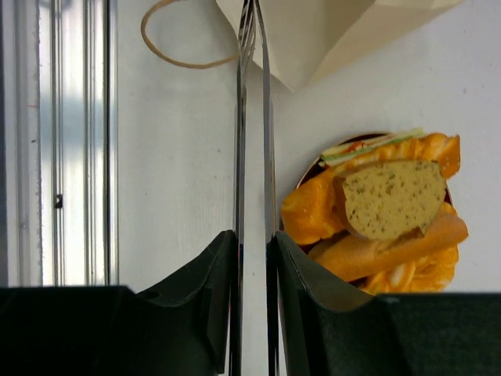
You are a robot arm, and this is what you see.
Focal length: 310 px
If the robot was trying to centre the brown loop handle, did its aim overshoot to the left?

No

Suppose two grippers wait at opposite side edges of the image. Which one, right or left, has the longer reach to the brown loop handle?

Right

